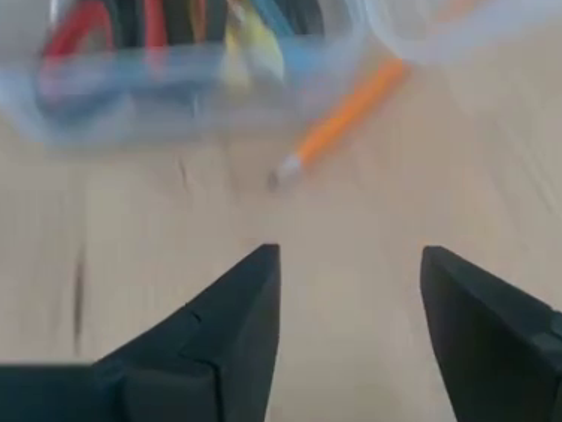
Report the depth value at the orange pencil at pixel [343, 115]. Use cm. Just the number. -> 18.0
What's the depth to the surface at [395, 243]? Use cm. Just the number. -> 16.1
how far apart the surface at [27, 307] and the orange pencil at pixel [343, 115]
Use cm. Just the number. -> 12.2
At what distance from the camera does the surface at [47, 316] appear? Use cm. Just the number. -> 15.0
Which is farther out, the surface at [27, 307] or the surface at [12, 68]? -> surface at [12, 68]
how far away is the surface at [438, 123] from the camera in this shot
Use cm. Just the number. -> 18.1
what depth is the surface at [35, 207] at
Use cm. Just the number. -> 16.5
Camera-to-surface at [290, 244] range? Use cm. Just the number. -> 16.0
